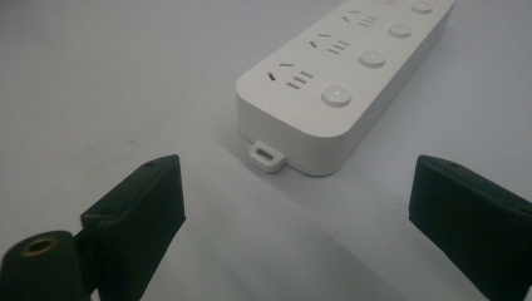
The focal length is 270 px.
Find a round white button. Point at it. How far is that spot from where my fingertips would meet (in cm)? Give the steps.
Where the fingertips would meet: at (287, 166), depth ≈ 11.2 cm
Round white button: at (335, 95), depth ≈ 13.7 cm
Forward = object depth − fingertip depth = 13.7 − 11.2 = 2.5 cm
Right of the fingertips ≈ 2.6 cm
Down from the fingertips ≈ -3.4 cm
Total distance = √(forward² + right² + down²) = √(2.5² + 2.6² + (-3.4)²) = 5.0 cm
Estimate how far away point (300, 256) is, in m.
0.120
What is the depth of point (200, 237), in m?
0.126
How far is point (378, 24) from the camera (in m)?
0.184
